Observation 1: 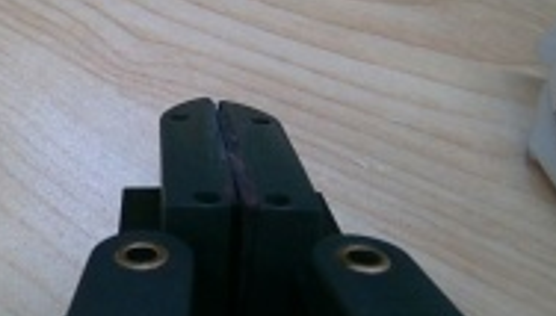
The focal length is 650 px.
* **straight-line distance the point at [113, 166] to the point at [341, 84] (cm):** 6.1
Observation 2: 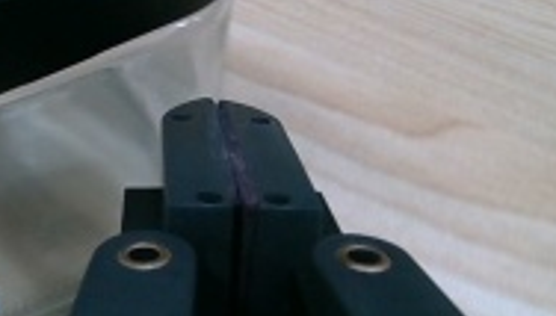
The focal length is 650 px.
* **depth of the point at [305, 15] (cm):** 19.5
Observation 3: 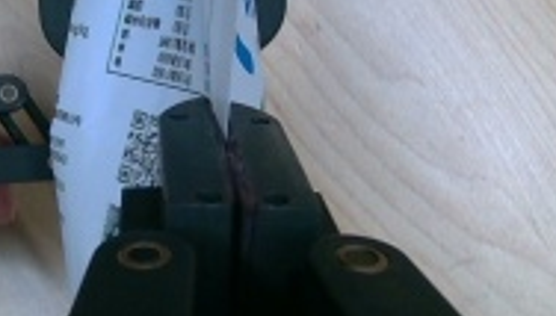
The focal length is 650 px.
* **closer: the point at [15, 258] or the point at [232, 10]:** point at [232, 10]
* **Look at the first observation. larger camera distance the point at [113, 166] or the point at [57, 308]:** point at [113, 166]
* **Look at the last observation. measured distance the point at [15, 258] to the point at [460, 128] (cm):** 19.6
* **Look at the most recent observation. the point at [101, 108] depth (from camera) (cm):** 13.2
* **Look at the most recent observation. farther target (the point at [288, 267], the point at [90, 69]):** point at [90, 69]
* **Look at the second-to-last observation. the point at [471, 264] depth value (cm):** 15.0
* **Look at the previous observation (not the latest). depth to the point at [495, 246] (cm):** 15.4
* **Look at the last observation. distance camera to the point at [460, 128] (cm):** 28.9
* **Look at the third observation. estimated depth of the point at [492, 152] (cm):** 29.2
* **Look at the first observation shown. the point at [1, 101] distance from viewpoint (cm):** 14.2
